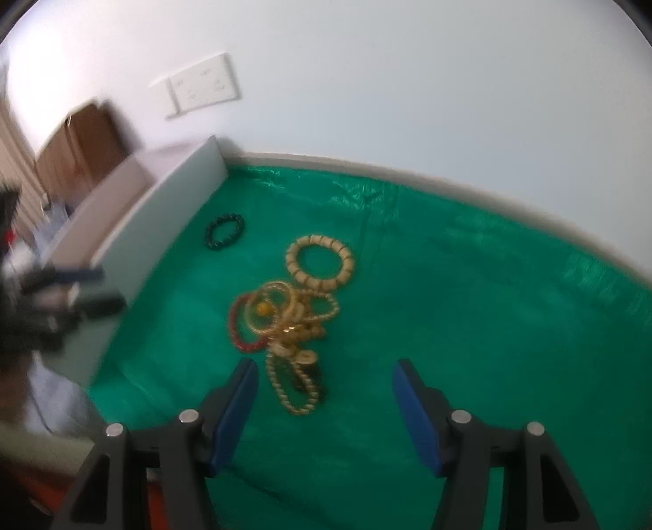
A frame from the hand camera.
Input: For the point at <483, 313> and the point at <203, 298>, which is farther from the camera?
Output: point at <203, 298>
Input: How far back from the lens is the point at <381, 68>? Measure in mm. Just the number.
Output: 271
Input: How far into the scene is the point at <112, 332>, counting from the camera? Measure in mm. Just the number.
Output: 309
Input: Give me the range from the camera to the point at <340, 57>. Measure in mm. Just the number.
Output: 278
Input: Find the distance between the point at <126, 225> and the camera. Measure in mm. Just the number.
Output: 318
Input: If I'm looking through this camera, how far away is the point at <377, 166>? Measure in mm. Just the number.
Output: 390
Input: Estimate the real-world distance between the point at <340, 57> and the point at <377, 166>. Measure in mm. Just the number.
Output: 177
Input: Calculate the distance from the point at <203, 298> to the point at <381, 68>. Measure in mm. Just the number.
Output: 380
